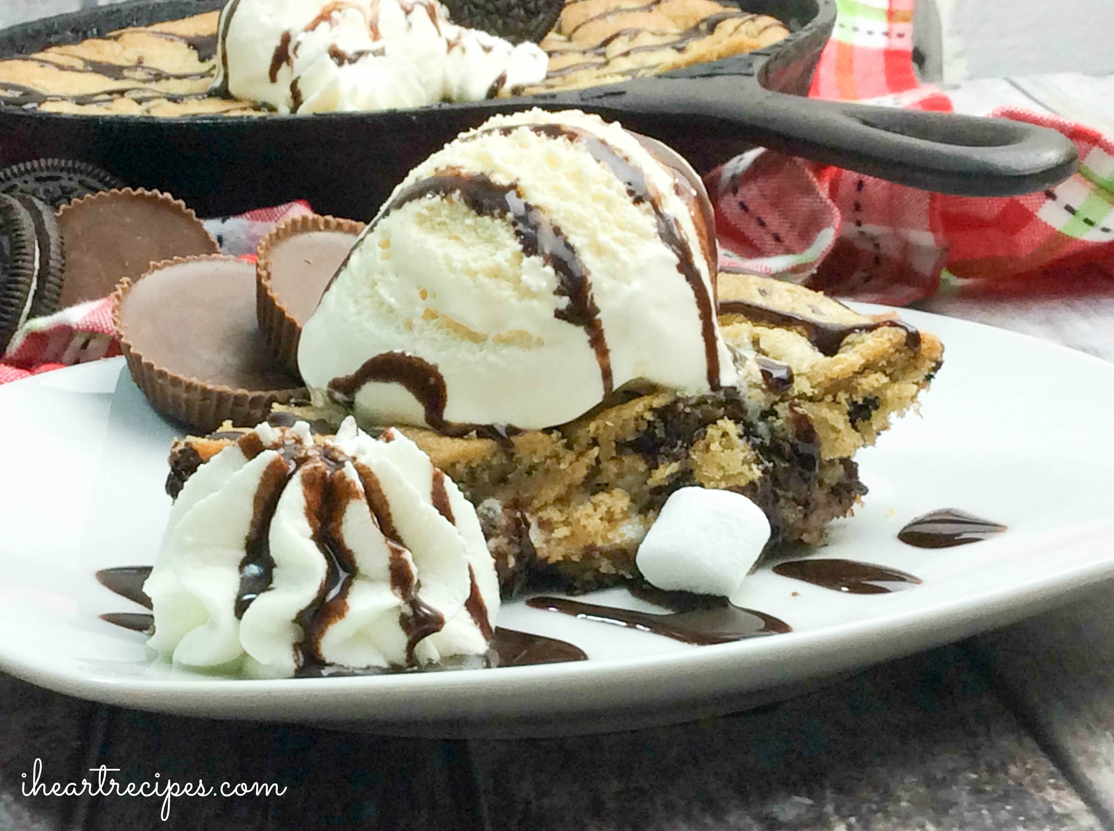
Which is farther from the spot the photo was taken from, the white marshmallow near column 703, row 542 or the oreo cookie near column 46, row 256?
It's the oreo cookie.
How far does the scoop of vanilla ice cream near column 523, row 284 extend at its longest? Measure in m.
Maybe 0.093 metres.
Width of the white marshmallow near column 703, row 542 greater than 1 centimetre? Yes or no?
yes
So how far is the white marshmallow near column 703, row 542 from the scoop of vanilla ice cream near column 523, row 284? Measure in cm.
Roughly 6.7 centimetres in a straight line.
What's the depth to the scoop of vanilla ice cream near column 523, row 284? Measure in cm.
37.1 centimetres from the camera.
